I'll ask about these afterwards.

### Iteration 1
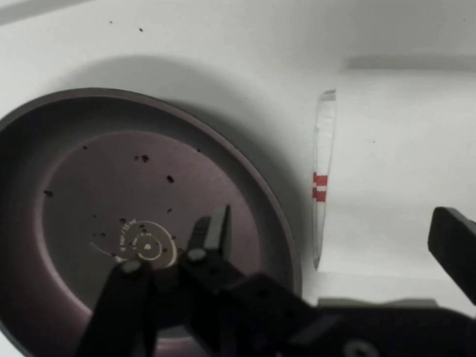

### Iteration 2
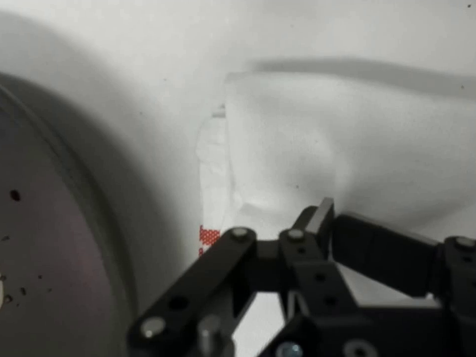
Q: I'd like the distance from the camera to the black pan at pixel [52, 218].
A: 23.9 centimetres
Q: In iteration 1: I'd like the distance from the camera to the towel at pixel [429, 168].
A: 28.1 centimetres
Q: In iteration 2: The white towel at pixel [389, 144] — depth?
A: 17.2 centimetres
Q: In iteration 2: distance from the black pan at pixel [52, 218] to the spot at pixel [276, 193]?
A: 14.7 centimetres
